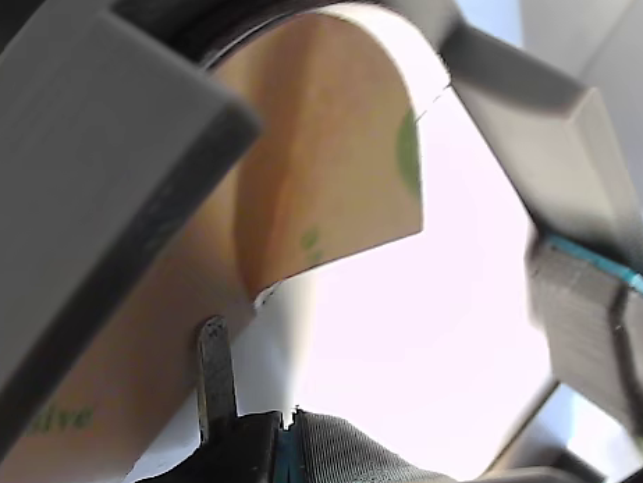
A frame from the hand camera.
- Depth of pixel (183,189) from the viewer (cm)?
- 7.6 centimetres
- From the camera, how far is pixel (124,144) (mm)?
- 77 millimetres
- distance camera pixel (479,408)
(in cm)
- 17.9 centimetres
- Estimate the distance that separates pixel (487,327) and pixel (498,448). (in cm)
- 4.6 centimetres
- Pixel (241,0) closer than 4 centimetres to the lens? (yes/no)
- no
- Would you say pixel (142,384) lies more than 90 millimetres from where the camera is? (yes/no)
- yes
